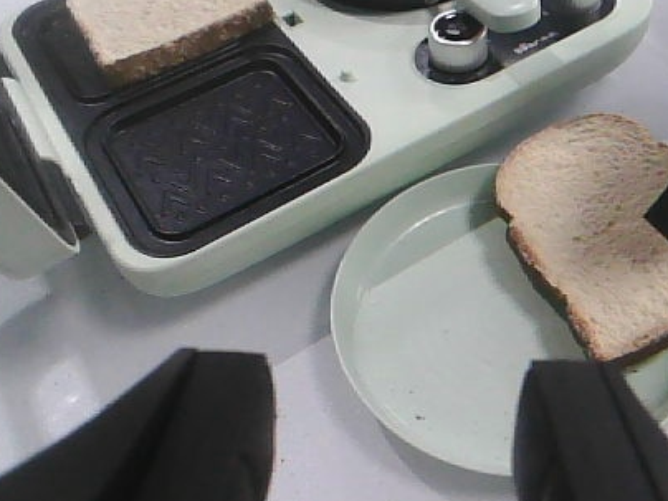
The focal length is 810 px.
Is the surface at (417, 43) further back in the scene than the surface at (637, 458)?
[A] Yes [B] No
[A] Yes
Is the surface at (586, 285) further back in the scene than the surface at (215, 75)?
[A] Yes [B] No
[B] No
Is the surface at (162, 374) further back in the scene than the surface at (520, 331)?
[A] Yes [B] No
[B] No
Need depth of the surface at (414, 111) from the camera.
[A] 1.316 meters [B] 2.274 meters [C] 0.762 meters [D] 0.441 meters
[D] 0.441 meters
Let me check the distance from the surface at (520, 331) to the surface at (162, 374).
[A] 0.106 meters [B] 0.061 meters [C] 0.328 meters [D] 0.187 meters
[C] 0.328 meters
